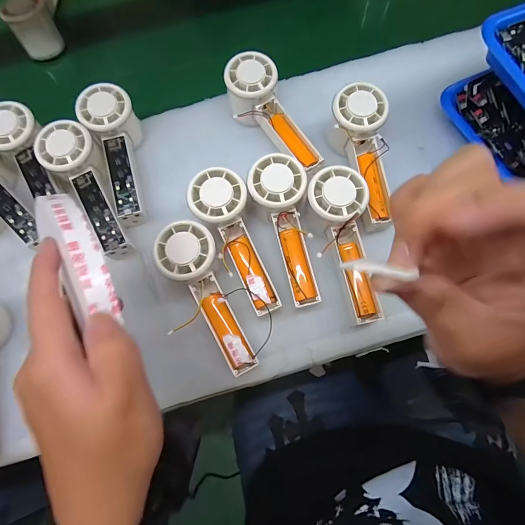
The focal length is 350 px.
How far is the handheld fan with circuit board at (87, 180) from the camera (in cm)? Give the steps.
Edges: (43, 127), (130, 245)
True span ≈ 15.6 cm
Span in the image = √((130 - 43)² + (245 - 127)²) = 147 px
Depth = focal length × true span / span in the image = 350 × 15.6 / 147 = 37.1 cm
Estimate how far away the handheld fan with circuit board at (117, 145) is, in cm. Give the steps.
Edges: (88, 86), (143, 220)
True span ≈ 16.4 cm
Span in the image = √((143 - 88)² + (220 - 86)²) = 145 px
Depth = focal length × true span / span in the image = 350 × 16.4 / 145 = 39.6 cm
